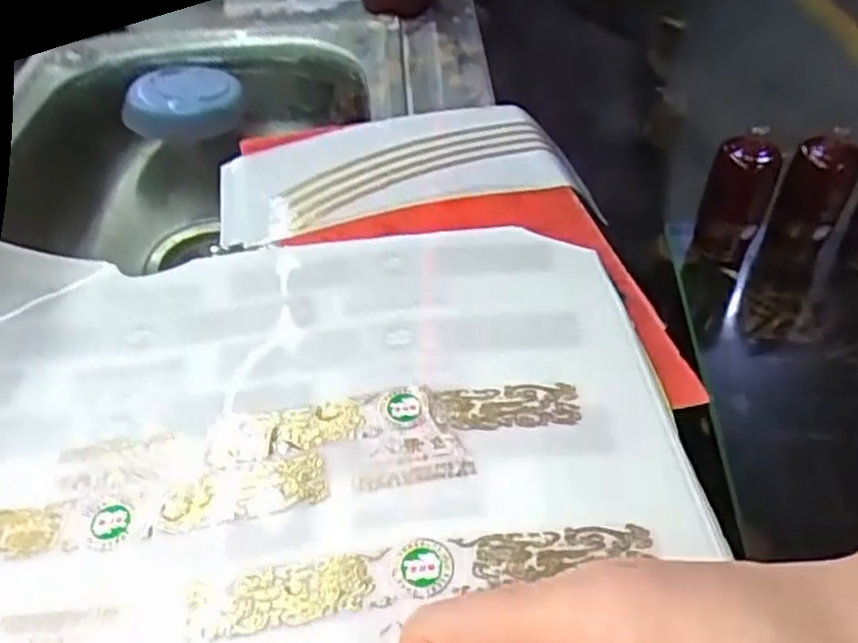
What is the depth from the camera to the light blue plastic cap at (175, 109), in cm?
69.7
